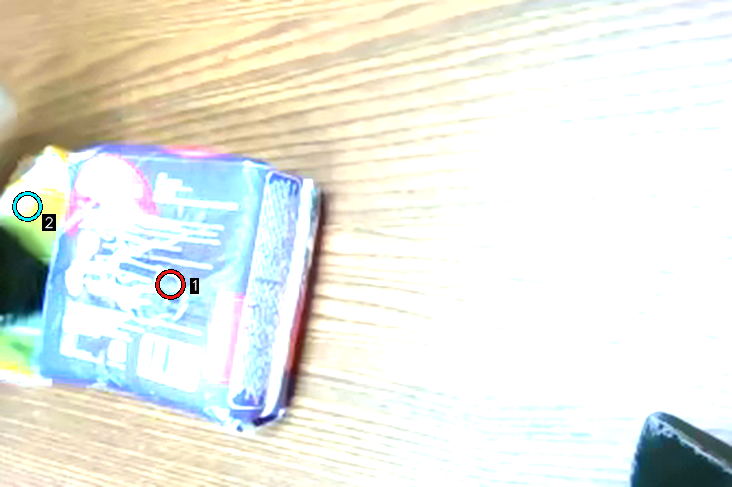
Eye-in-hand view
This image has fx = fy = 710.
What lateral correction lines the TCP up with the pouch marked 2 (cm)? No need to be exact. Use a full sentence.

The off-center distance of the pouch marked 2 from the gripper centerline is 15 cm to the left.

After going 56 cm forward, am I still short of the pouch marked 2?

No.

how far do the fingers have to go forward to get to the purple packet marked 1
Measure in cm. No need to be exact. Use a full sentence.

The axial distance from the jaws to the purple packet marked 1 is 21 cm.

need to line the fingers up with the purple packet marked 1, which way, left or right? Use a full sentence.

To center on the purple packet marked 1, the arm must translate left.

